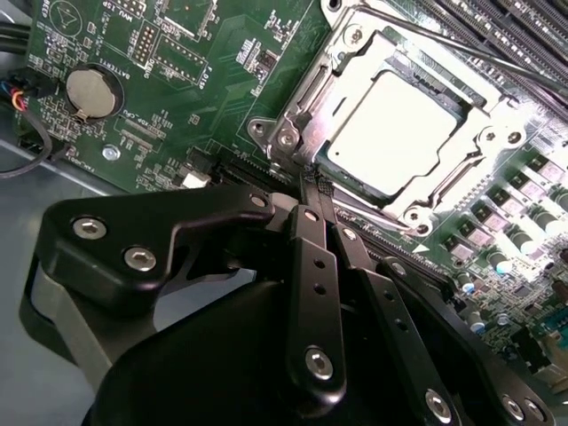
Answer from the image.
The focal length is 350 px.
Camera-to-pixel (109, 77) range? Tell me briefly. About 5.6 in from the camera.
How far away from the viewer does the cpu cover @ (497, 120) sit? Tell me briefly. Approximately 5.6 in.
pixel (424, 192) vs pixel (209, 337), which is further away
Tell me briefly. Pixel (424, 192) is further away.
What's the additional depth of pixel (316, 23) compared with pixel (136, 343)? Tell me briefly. Close to 2.7 in.
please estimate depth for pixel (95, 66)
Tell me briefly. It's roughly 5.5 in from the lens.
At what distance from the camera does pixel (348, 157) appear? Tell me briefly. Roughly 5.9 in.
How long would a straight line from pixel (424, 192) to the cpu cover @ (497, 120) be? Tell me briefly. About 1.6 in apart.
